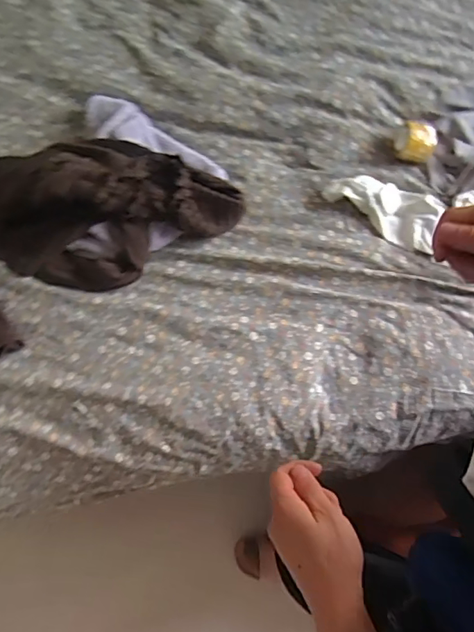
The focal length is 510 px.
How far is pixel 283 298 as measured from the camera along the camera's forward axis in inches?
33.52

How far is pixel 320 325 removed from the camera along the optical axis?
84.2 centimetres

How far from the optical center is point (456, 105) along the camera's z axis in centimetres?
91.9

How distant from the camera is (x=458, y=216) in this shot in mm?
431

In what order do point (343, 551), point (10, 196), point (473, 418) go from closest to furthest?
point (343, 551) < point (473, 418) < point (10, 196)

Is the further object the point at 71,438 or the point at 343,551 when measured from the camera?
the point at 71,438

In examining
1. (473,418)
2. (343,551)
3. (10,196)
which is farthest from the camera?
(10,196)

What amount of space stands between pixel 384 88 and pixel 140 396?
0.704 meters

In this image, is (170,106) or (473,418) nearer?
(473,418)

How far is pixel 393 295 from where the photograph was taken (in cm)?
85.4

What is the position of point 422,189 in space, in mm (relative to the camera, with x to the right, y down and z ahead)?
(332, -223, 896)

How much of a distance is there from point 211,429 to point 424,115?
67.6 centimetres

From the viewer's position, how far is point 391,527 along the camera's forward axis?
1.167 m

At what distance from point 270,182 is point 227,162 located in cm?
9.0

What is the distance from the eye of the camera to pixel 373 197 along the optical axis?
0.877 m

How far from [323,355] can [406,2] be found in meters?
0.721

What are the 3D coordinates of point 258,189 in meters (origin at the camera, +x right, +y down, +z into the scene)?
(0.041, -0.226, 0.931)

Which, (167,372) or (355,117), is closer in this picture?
(167,372)

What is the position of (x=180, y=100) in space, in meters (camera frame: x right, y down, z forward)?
(-0.100, -0.395, 0.974)

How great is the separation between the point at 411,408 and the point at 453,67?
25.25 inches

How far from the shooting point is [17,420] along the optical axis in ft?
2.703

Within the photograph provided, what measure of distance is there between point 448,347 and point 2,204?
30.71 inches

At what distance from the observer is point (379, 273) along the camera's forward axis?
845 millimetres
